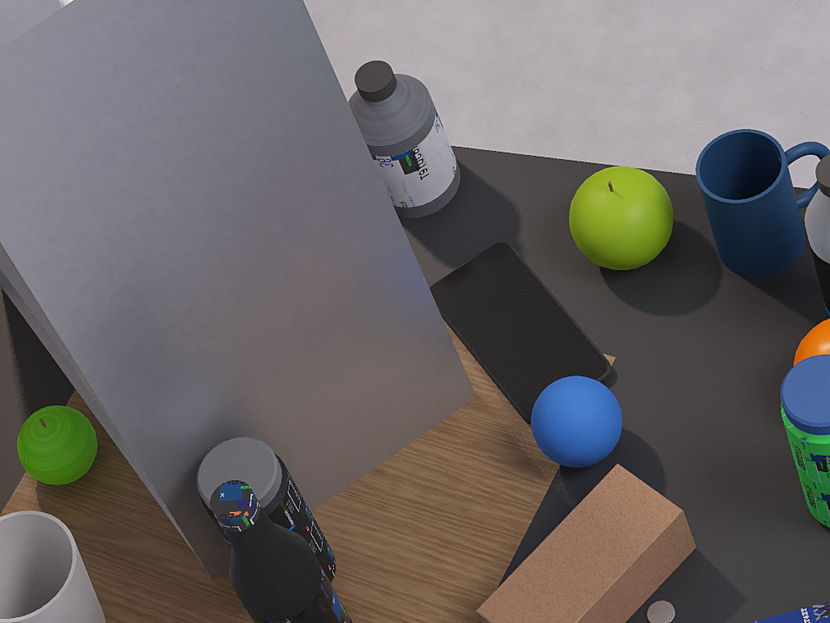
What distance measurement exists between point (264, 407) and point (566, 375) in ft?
0.82

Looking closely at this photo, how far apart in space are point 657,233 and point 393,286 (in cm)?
23.9

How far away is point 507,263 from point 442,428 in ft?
0.48

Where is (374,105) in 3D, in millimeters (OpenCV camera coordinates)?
(-31, -157, 2335)

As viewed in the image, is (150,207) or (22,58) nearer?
(22,58)

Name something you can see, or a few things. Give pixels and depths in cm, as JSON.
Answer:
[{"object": "ball", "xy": [576, 421], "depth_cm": 220.7}, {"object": "mug", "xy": [755, 200], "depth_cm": 223.0}]

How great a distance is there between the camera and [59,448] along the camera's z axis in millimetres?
2321

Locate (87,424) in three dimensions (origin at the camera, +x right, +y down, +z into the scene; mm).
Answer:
(-250, 86, 2341)

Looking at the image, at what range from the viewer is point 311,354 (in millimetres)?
2170

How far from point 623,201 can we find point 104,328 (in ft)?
1.50

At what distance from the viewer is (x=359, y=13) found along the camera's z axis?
3398 mm

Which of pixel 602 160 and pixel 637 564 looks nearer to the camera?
pixel 637 564

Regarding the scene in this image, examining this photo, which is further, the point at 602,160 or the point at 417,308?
the point at 602,160

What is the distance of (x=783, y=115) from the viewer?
10.427ft

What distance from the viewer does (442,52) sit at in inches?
131.43

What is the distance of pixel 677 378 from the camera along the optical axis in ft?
7.48

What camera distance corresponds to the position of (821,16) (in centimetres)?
323.7

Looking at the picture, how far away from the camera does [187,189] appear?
198.6 cm
